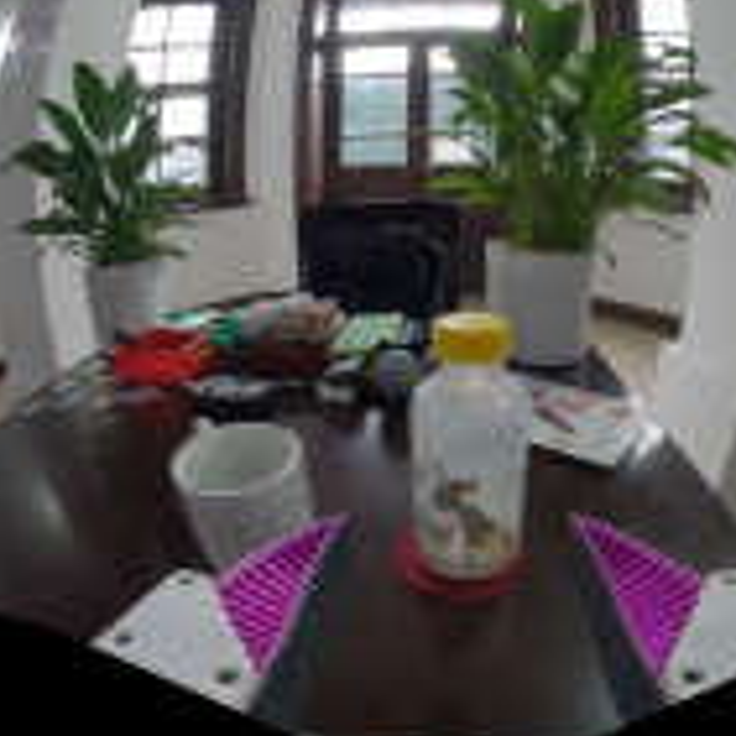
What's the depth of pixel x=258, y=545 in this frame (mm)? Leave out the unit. 268
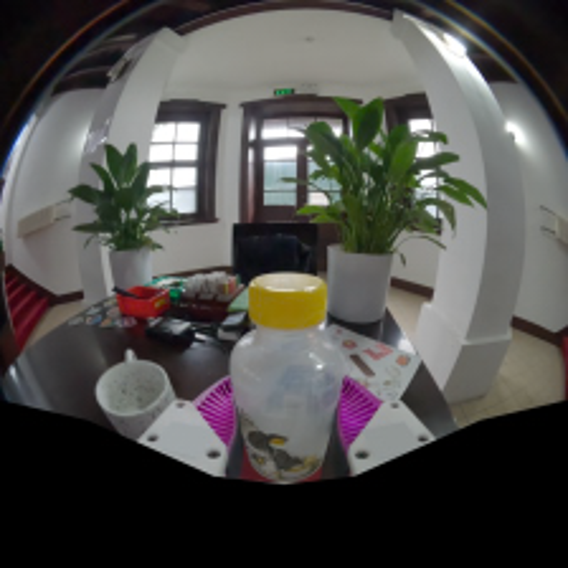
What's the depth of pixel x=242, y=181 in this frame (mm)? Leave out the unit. 3084
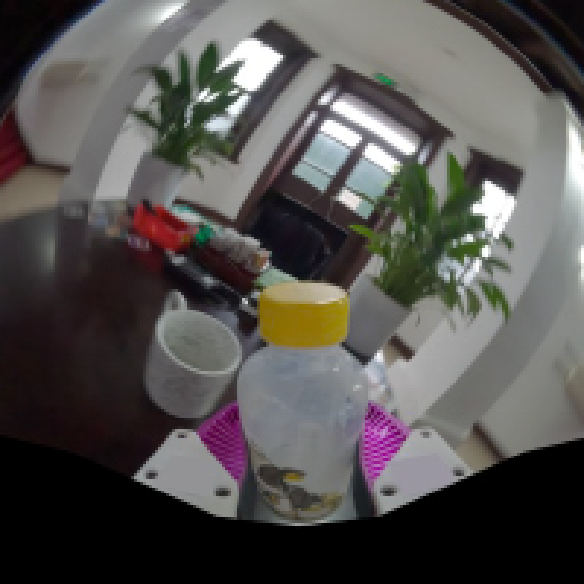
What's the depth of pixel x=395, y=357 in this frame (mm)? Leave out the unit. 2697
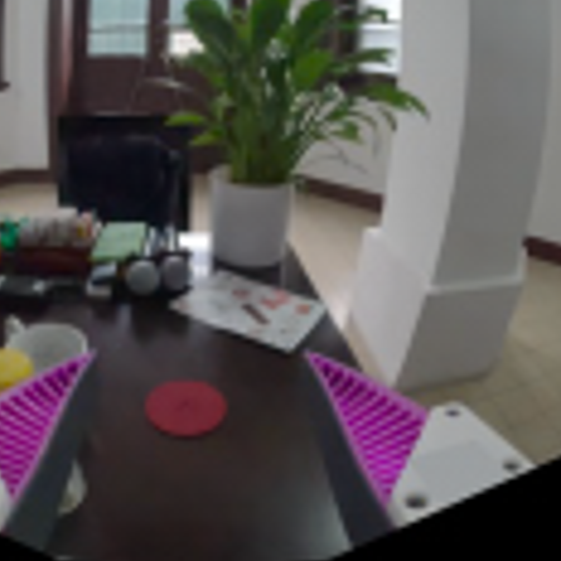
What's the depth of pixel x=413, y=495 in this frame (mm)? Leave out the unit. 81
